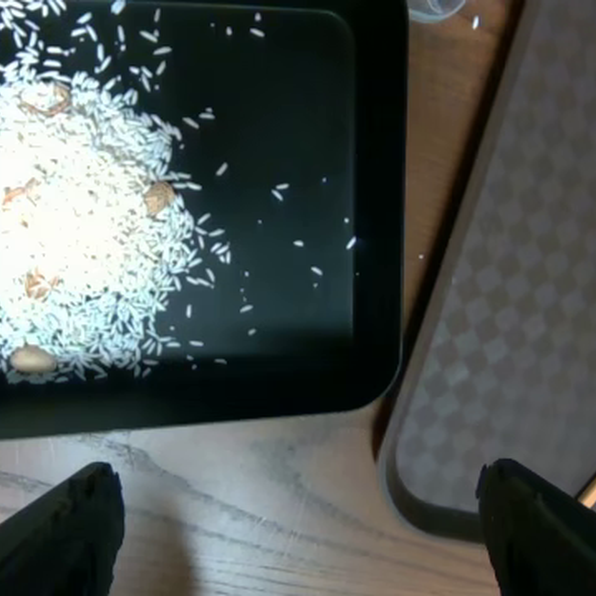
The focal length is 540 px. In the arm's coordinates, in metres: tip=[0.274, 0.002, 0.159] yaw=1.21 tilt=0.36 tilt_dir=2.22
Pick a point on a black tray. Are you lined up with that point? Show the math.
Black tray: at (302, 88)
Spot straight below the gripper: (225, 316)
Offset right in the picture ≈ 0.035 m
Offset up in the picture ≈ 0.106 m
Picture right, in the arm's axes = (cos(yaw), sin(yaw)) = (cos(1.21), sin(1.21)) = (0.353, 0.936)
Picture up, in the arm's axes = (-sin(yaw), cos(yaw)) = (-0.936, 0.353)
Move = offset right * picture right + offset up * picture up = 0.035 * (0.353, 0.936) + 0.106 * (-0.936, 0.353) = (-0.087, 0.070) m
Goal = tip + move = (0.274, 0.002) + (-0.087, 0.070) = (0.187, 0.072) m
Distance to move = sqrt((-0.087)^2 + 0.070^2) = 0.112 m
Lined up (within 0.02 m)? 0.112 >= 0.02, so no
